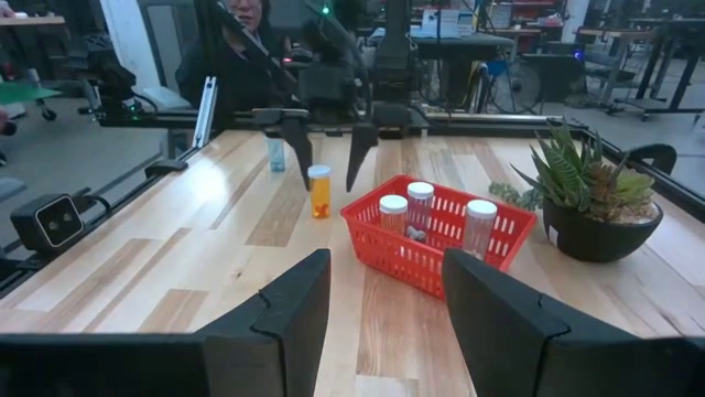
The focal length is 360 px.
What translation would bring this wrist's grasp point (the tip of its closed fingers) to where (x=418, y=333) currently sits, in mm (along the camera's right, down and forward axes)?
(40, 87, 174)

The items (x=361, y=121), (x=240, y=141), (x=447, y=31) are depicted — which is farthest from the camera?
(x=447, y=31)

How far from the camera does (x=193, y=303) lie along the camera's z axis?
0.310 metres

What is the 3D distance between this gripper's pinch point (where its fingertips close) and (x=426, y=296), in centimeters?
22.8

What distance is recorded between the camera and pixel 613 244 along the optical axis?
1.093 ft

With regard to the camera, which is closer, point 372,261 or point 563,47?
point 372,261

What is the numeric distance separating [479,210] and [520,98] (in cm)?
359.9

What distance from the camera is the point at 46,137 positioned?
3220mm

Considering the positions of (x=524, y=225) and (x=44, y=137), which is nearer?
(x=524, y=225)

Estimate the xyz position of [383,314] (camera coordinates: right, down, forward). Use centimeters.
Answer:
(2.5, 9.6, 30.1)

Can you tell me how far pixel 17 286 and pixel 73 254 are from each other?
0.051 meters

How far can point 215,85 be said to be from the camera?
702 mm

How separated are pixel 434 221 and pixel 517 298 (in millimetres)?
324

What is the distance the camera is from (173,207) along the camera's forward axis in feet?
1.506

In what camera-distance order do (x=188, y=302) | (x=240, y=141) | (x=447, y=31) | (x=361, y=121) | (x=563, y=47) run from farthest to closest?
(x=563, y=47), (x=447, y=31), (x=240, y=141), (x=361, y=121), (x=188, y=302)

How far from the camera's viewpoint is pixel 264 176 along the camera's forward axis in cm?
54.3

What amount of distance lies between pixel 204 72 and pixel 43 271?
485 mm

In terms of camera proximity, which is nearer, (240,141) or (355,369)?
(355,369)

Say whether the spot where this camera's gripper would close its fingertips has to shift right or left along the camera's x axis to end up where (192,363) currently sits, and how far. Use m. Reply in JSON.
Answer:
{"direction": "left", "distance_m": 0.027}

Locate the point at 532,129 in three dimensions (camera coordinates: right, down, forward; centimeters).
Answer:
(35.9, -14.3, 71.6)

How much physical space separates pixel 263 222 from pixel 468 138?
0.466 m

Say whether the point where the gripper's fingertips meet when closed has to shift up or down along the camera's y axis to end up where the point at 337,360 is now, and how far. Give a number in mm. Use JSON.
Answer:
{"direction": "down", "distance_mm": 98}

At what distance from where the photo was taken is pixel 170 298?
315 mm

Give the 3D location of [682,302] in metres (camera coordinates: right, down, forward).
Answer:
(0.290, 0.090, 0.313)

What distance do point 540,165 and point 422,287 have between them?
0.170 metres

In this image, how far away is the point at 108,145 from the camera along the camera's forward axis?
3.074 meters

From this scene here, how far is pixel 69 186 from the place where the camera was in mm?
2363
